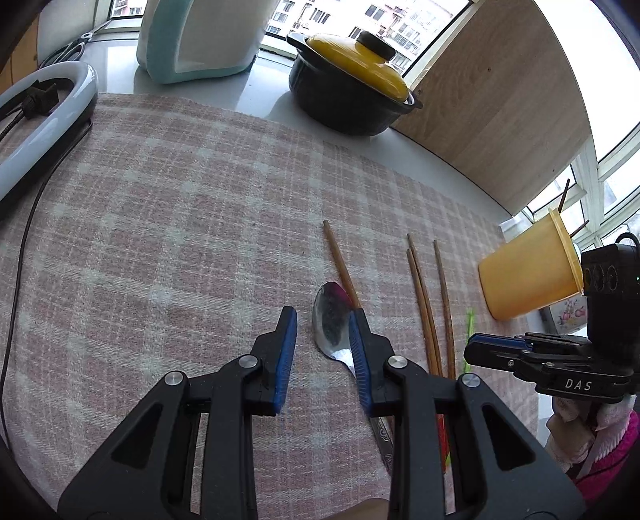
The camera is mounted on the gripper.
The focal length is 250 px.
Does point (121,289) fall at a range of less than 7 cm from the camera? Answer yes or no.
Answer: No.
Estimate, in the real 3D scene, the distance from point (368,47) to point (242,58). In cm, please. Digits only.
Answer: 14.9
From where this photo was taken, how far away is point (368,47) in cm? Digits only.
Answer: 20.3
Depth reading at point (301,350) in cm? Digits only.
Answer: 14.1
Compute the depth of point (338,449) in camera coordinates. In cm, please. Digits only.
Answer: 11.9
Based on this photo, what's the distance between point (312,243) and point (301,350) in cm? Digits only.
Answer: 7.7
